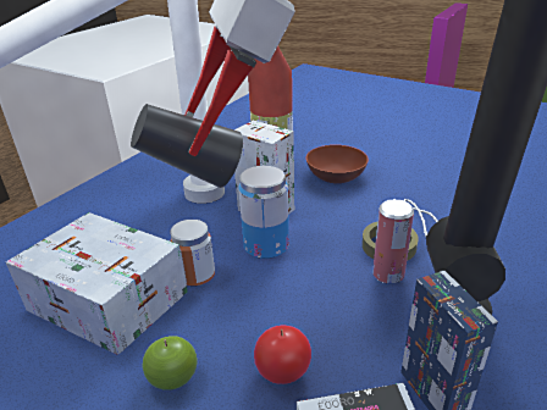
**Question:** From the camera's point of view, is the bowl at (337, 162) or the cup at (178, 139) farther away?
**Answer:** bowl

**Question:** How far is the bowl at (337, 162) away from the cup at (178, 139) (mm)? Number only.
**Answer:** 633

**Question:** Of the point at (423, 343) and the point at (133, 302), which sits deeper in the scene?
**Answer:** point at (133, 302)

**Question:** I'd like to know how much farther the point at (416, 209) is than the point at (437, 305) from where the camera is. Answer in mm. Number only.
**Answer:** 451

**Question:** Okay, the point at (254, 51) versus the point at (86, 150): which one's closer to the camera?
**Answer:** point at (254, 51)

